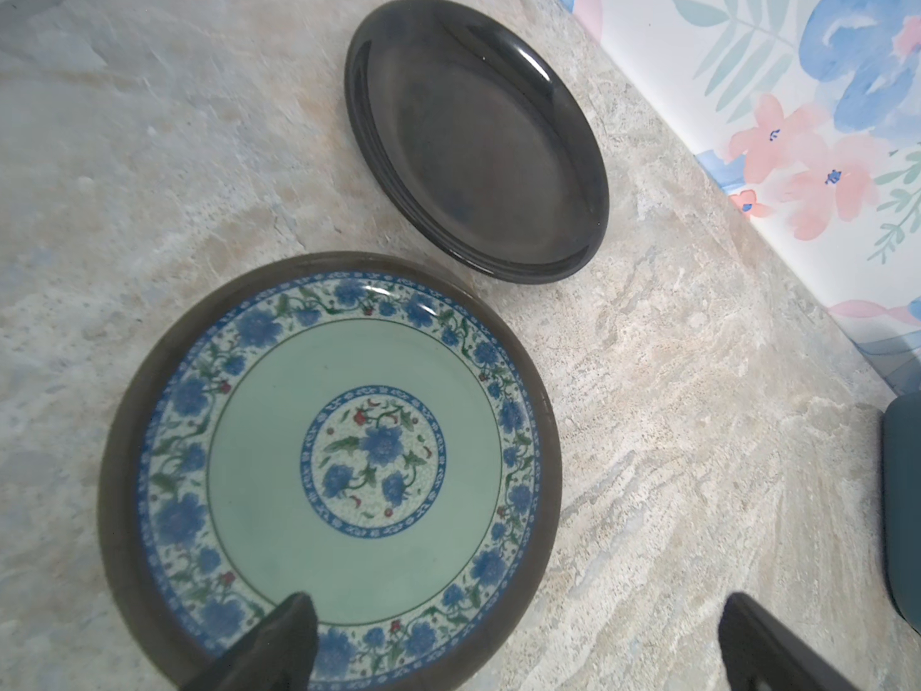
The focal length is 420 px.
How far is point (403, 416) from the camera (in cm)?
17.4
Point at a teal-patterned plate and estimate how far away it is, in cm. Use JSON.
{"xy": [355, 455], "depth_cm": 16.2}
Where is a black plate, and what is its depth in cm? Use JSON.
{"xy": [478, 136], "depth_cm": 22.6}
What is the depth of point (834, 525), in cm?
34.0
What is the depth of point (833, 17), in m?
0.302
